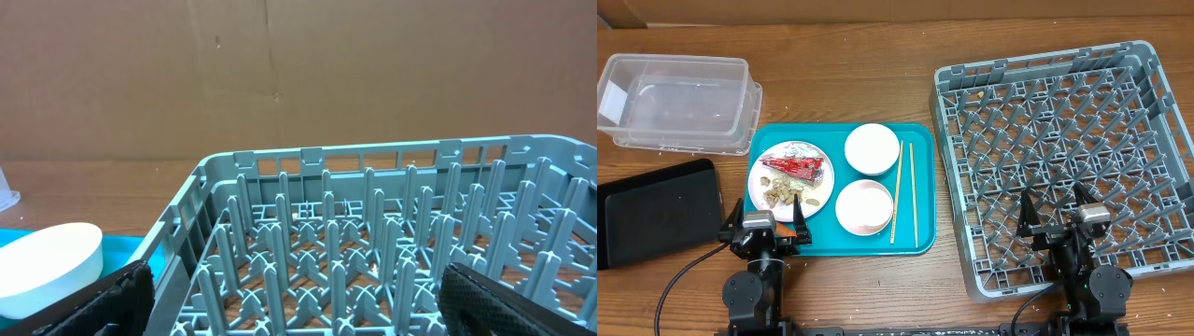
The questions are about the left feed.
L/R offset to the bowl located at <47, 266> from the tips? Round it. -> Left 27cm.
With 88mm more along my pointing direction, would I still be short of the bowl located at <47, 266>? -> Yes.
